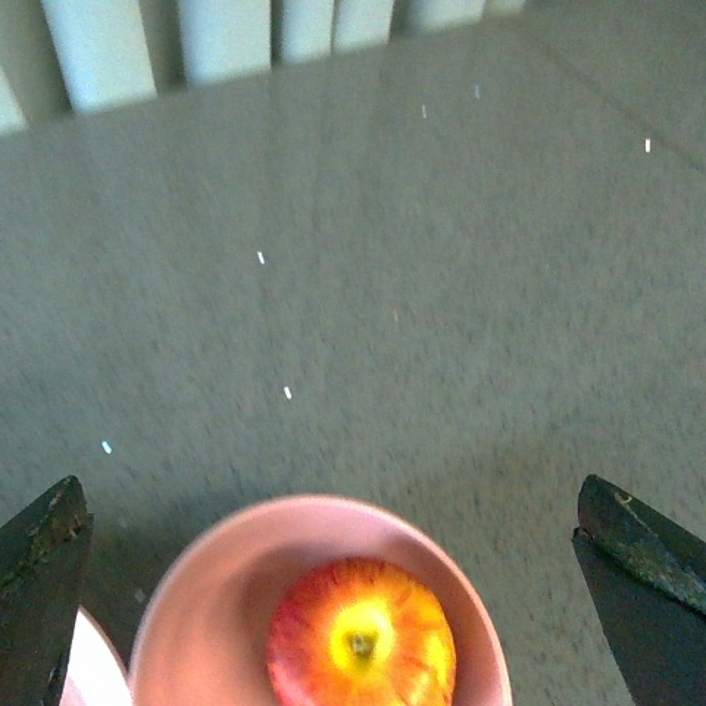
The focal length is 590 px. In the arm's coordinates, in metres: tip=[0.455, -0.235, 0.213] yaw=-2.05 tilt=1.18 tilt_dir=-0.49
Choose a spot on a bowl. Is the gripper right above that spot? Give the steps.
Bowl: at (199, 653)
Going straight down, the gripper lands at: (277, 647)
Offset right in the image: about -0.030 m
Offset up in the image: about 0.004 m
Image right, in the arm's axes = (cos(yaw), sin(yaw)) = (cos(-2.05), sin(-2.05)) = (-0.461, -0.887)
Image up, in the arm's axes = (-sin(yaw), cos(yaw)) = (0.887, -0.461)
Move = offset right * image right + offset up * image up = -0.030 * (-0.461, -0.887) + 0.004 * (0.887, -0.461) = (0.017, 0.025) m
Target = tip + move = (0.455, -0.235) + (0.017, 0.025) = (0.472, -0.210) m
Length of the move = sqrt(0.017^2 + 0.025^2) = 0.030 m
Lined up (within 0.02 m)? 0.030 >= 0.02, so no
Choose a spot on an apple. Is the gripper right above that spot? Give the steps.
Apple: at (359, 633)
Going straight down, the gripper lands at: (277, 647)
Offset right in the image: about 0.028 m
Offset up in the image: about 0.003 m
Image right, in the arm's axes = (cos(yaw), sin(yaw)) = (cos(-2.05), sin(-2.05)) = (-0.461, -0.887)
Image up, in the arm's axes = (-sin(yaw), cos(yaw)) = (0.887, -0.461)
Move = offset right * image right + offset up * image up = 0.028 * (-0.461, -0.887) + 0.003 * (0.887, -0.461) = (-0.010, -0.026) m
Target = tip + move = (0.455, -0.235) + (-0.010, -0.026) = (0.445, -0.261) m
Length of the move = sqrt((-0.010)^2 + (-0.026)^2) = 0.028 m
Lined up (within 0.02 m)? 0.028 >= 0.02, so no
